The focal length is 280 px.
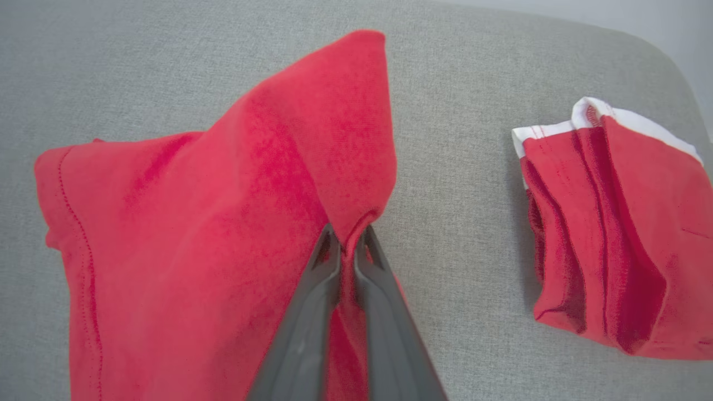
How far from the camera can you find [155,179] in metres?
0.154

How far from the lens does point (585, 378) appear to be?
0.167m

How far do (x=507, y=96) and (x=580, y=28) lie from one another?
14.7 cm

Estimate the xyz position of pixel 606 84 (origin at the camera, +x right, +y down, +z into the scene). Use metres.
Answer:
(0.230, -0.106, 0.244)

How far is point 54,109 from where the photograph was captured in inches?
8.18

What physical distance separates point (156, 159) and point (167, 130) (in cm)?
6.2

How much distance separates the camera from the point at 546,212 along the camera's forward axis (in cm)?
15.8

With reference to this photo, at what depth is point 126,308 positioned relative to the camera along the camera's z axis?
0.465ft

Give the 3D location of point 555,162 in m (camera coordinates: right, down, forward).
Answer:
(0.125, -0.023, 0.170)

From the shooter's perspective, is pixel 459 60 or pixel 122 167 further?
pixel 459 60

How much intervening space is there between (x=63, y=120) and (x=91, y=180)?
109 millimetres

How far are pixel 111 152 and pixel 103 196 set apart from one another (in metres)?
0.026

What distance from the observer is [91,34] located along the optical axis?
0.236 m

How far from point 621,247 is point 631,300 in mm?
29

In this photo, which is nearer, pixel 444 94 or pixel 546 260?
pixel 546 260

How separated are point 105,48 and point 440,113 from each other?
296mm

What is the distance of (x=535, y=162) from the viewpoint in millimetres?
174

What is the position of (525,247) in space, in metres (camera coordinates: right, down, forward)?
(0.116, 0.033, 0.187)

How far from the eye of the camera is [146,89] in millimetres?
215

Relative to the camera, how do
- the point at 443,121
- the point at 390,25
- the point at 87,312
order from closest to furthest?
the point at 87,312, the point at 443,121, the point at 390,25

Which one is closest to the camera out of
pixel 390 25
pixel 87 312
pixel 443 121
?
pixel 87 312

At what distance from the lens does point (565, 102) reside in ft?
0.756

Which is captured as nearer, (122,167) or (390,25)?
(122,167)
